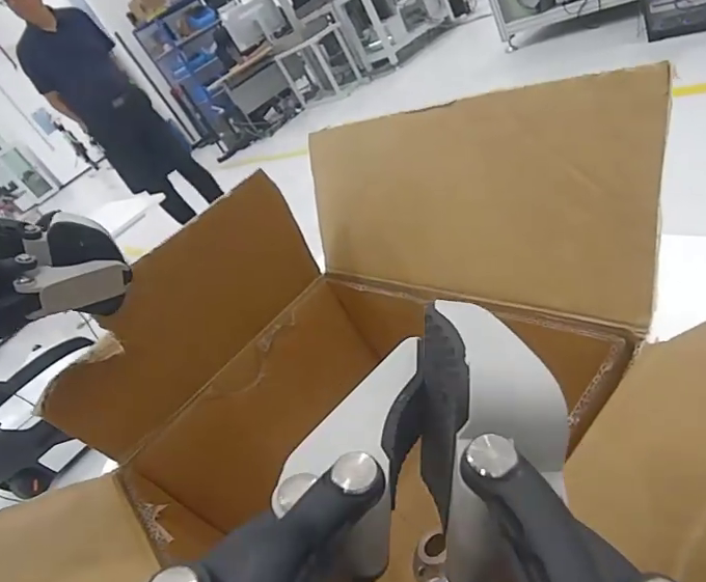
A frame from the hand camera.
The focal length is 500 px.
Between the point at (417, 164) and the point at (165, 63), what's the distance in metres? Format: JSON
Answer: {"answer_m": 5.74}
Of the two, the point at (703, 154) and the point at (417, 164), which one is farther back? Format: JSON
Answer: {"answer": "point at (703, 154)"}
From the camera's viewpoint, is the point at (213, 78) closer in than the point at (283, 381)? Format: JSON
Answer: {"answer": false}
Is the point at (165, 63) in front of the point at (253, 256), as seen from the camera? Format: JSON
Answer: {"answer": false}
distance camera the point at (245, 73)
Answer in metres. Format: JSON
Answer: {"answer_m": 5.15}
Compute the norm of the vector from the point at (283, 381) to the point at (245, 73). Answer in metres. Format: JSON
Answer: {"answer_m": 5.25}
